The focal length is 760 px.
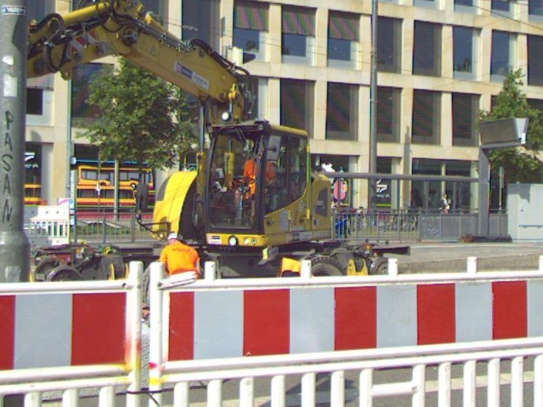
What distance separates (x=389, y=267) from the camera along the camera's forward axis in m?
13.8

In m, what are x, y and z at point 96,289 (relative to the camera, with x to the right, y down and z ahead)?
(-2.71, 1.28, 11.66)

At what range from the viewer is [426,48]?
1704 inches

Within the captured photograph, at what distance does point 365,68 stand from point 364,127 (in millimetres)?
3083

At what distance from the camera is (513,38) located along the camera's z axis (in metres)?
45.8

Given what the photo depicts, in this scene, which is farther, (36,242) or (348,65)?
(348,65)

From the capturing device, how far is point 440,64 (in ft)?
143

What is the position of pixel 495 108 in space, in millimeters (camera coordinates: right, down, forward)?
(10532, -4314, 36252)

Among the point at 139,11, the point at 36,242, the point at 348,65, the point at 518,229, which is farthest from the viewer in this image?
the point at 348,65

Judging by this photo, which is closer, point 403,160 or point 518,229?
point 518,229

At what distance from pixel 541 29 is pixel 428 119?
955cm

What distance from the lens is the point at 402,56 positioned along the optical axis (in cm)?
4253

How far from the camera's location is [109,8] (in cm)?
1000

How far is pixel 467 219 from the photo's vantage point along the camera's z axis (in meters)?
23.2

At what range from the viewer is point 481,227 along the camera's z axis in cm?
2336

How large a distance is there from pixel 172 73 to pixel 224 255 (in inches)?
114

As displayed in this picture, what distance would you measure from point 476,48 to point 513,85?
26.7 ft

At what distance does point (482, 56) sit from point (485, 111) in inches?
286

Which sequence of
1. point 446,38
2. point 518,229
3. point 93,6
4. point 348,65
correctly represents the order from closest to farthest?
point 93,6
point 518,229
point 348,65
point 446,38

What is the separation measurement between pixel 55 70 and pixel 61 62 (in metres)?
0.13

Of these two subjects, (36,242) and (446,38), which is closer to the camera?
(36,242)

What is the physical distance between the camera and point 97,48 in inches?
375

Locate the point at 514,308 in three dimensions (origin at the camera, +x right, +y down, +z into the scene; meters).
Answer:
(1.11, 0.46, 3.55)
